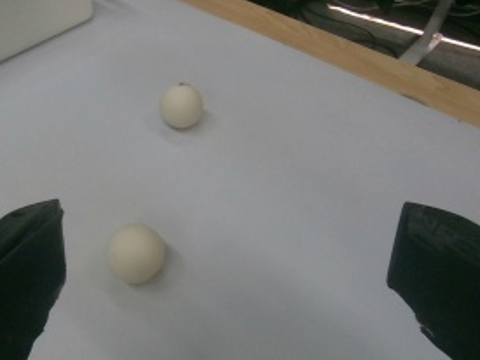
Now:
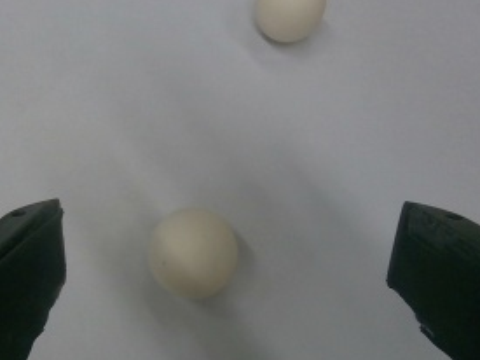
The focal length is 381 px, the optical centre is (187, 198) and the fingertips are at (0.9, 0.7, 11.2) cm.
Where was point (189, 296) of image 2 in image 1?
[134, 280]
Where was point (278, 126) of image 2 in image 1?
[189, 176]
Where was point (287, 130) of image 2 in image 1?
[195, 177]
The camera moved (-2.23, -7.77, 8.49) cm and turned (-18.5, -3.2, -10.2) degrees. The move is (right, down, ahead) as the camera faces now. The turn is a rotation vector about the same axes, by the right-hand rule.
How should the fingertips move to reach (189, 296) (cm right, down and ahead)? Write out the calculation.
Same point in image 1: (134, 280)
Lens distortion: small
Without the rotation = (134, 280) rotated by (18.5, 3.2, 10.2) degrees = (154, 147)
Disparity in y = 147 − 296 = -149 px
Pixels from centre = 147 − 198 = -51 px
Depth = (focal length × move down − pixels from centre × move ahead) ÷ disparity = (381 × (-7.77) − (-51) × 8.49) ÷ (-149) = (-2960.37 − (-432.99)) ÷ (-149) = -2527.38 ÷ (-149) = 17.0 cm
Right of the camera = (x − centre x) × depth ÷ focal length = (189 − 187) × 17.0 ÷ 381 = 0.1 cm
Down from the camera = (y − centre y) × depth ÷ focal length = (296 − 198) × 17.0 ÷ 381 = 4.4 cm
From the fingertips = (right, down, depth) − fingertips = (0.1, 4.4, 17.0) − (0.9, 0.7, 11.2) = (-0.8, 3.7, 5.8) cm
Is that point where the fingertips would close? no
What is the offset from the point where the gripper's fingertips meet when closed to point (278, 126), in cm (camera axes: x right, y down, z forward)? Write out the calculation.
Same point in image 1: (189, 176)
Lens distortion: small
Without the rotation = (189, 176) rotated by (18.5, 3.2, 10.2) degrees = (227, 49)
Disparity in y = 49 − 126 = -77 px
Pixels from centre = 49 − 198 = -149 px
Depth = (focal length × move down − pixels from centre × move ahead) ÷ disparity = (381 × (-7.77) − (-149) × 8.49) ÷ (-77) = (-2960.37 − (-1265.01)) ÷ (-77) = -1695.36 ÷ (-77) = 22.0 cm
Right of the camera = (x − centre x) × depth ÷ focal length = (278 − 187) × 22.0 ÷ 381 = 5.3 cm
Down from the camera = (y − centre y) × depth ÷ focal length = (126 − 198) × 22.0 ÷ 381 = -4.2 cm
From the fingertips = (right, down, depth) − fingertips = (5.3, -4.2, 22.0) − (0.9, 0.7, 11.2) = (4.4, -4.9, 10.8) cm
Is that point where the fingertips would close? no
